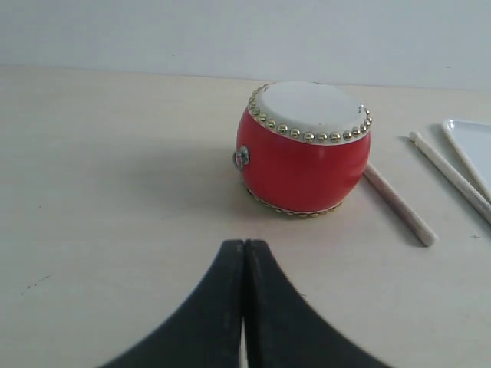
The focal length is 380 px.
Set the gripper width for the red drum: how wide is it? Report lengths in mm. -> about 133 mm
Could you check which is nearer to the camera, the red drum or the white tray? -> the red drum
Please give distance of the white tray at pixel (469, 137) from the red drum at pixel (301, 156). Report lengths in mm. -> about 389 mm
